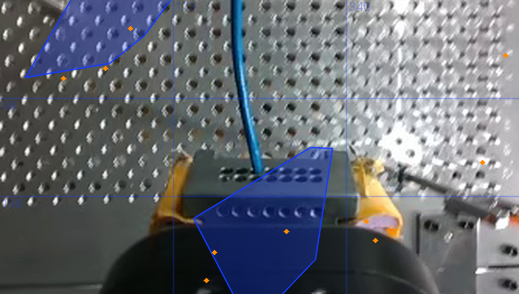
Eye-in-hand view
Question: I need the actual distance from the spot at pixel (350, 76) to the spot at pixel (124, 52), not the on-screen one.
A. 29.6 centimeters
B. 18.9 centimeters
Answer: B

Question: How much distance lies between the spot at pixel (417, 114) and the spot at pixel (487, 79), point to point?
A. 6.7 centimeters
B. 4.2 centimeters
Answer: A

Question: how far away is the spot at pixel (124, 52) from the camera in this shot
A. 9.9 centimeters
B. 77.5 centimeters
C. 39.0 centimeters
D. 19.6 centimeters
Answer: C

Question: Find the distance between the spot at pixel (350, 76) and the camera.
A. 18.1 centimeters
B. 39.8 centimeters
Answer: B

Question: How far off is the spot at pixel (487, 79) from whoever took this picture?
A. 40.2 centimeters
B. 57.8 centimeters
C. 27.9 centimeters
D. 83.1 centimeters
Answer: A

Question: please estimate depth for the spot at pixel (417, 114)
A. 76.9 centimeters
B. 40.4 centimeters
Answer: B

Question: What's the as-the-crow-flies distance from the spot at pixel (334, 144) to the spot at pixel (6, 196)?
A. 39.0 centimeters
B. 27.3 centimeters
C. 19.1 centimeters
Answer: B

